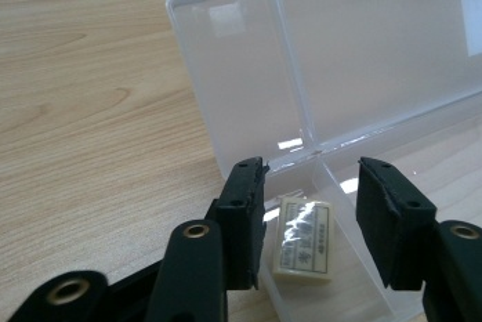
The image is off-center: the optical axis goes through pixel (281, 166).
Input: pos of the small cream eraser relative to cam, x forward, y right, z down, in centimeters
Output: (11.9, 0.8, 3.4)
